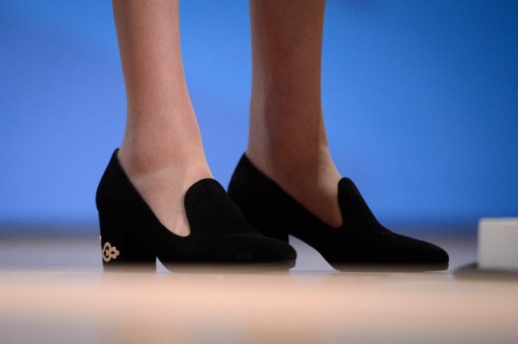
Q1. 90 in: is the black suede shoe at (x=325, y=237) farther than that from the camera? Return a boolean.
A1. False

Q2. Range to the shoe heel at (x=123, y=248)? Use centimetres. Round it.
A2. Roughly 134 cm.

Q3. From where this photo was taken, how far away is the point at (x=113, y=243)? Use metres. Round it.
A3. Roughly 1.34 m.

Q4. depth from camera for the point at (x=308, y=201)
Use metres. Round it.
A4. Roughly 1.42 m.

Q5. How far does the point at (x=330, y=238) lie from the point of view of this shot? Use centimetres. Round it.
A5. Roughly 138 cm.

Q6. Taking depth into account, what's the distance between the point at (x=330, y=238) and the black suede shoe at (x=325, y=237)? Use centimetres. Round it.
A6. Roughly 1 cm.

